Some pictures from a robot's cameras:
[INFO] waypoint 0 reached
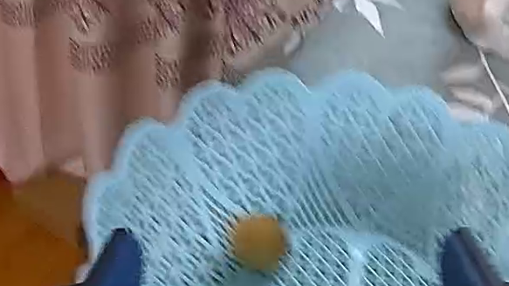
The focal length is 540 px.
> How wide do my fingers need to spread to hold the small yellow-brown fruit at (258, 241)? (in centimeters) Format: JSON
{"estimate_cm": 2.6}
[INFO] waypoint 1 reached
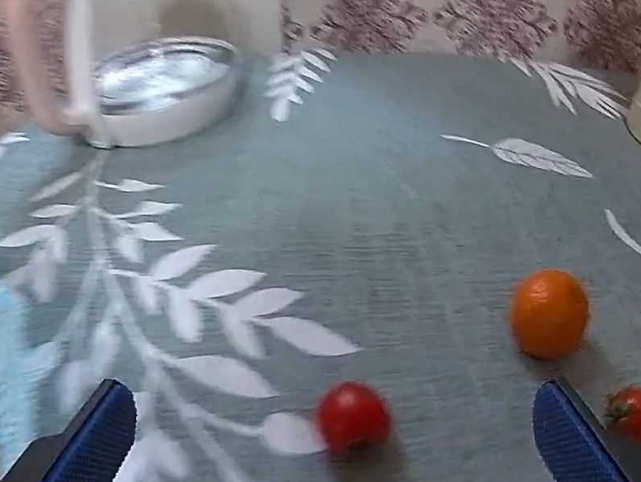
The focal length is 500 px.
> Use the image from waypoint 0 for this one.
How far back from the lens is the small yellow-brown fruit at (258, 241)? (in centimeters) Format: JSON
{"estimate_cm": 22.8}
